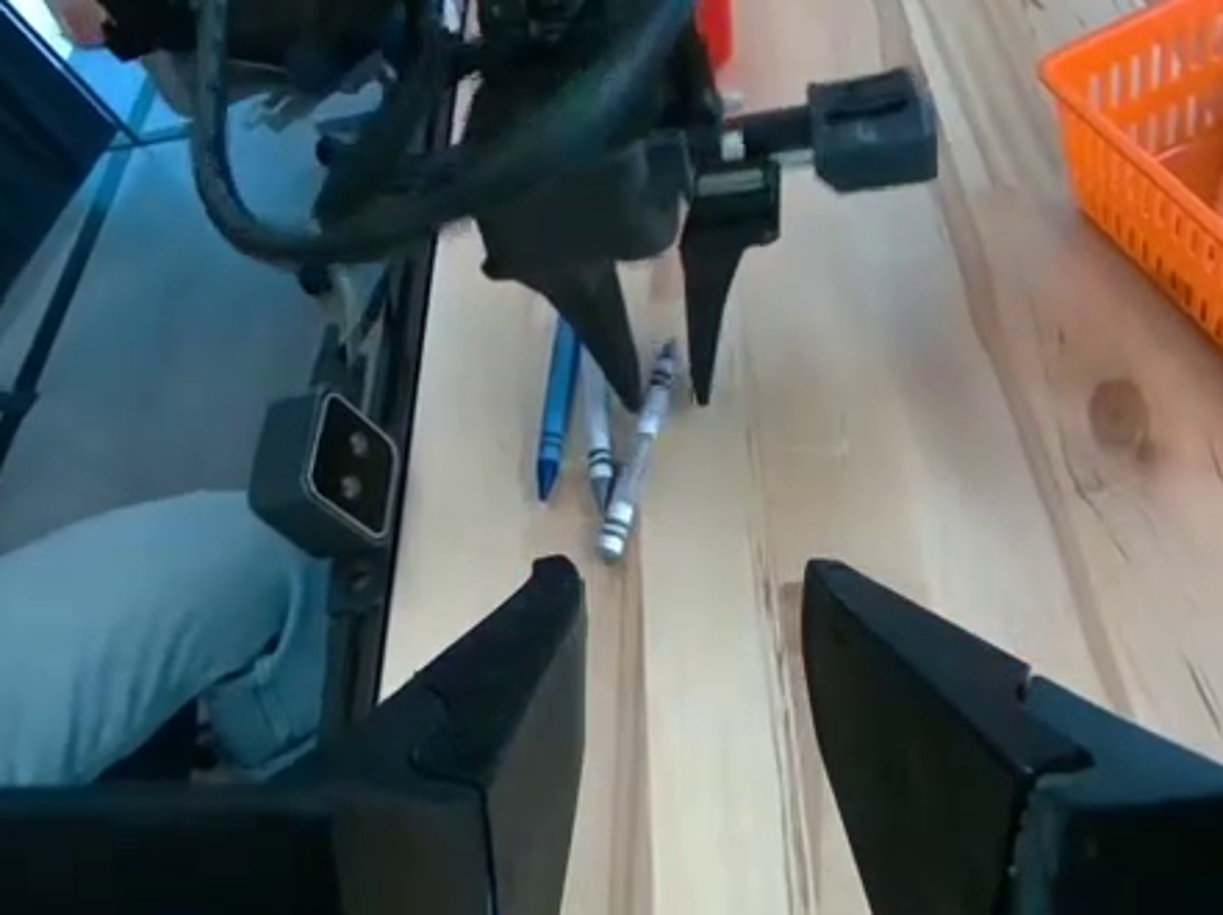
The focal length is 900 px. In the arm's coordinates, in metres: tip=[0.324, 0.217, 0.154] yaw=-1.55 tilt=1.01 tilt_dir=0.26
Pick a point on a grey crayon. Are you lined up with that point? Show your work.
Grey crayon: at (625, 497)
Spot straight below the gripper: (878, 847)
Offset right in the image ≈ -0.068 m
Offset up in the image ≈ 0.114 m
Image right, in the arm's axes = (cos(yaw), sin(yaw)) = (cos(-1.55), sin(-1.55)) = (0.021, -1.000)
Image up, in the arm's axes = (-sin(yaw), cos(yaw)) = (1.000, 0.021)
Move = offset right × image right + offset up × image up = -0.068 × (0.021, -1.000) + 0.114 × (1.000, 0.021) = (0.113, 0.070) m
Target = tip + move = (0.324, 0.217) + (0.113, 0.070) = (0.437, 0.287) m
Distance to move = √(0.113² + 0.070²) = 0.133 m
Lined up (within 0.02 m)? 0.133 ≥ 0.02, so no
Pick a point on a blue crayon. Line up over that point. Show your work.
Blue crayon: at (553, 397)
Spot straight below the gripper: (878, 847)
Offset right in the image ≈ -0.095 m
Offset up in the image ≈ 0.162 m
Image right, in the arm's axes = (cos(yaw), sin(yaw)) = (cos(-1.55), sin(-1.55)) = (0.021, -1.000)
Image up, in the arm's axes = (-sin(yaw), cos(yaw)) = (1.000, 0.021)
Move = offset right × image right + offset up × image up = -0.095 × (0.021, -1.000) + 0.162 × (1.000, 0.021) = (0.160, 0.098) m
Target = tip + move = (0.324, 0.217) + (0.160, 0.098) = (0.484, 0.315) m
Distance to move = √(0.160² + 0.098²) = 0.188 m
Lined up to begin with (within 0.02 m)? 0.188 ≥ 0.02, so no
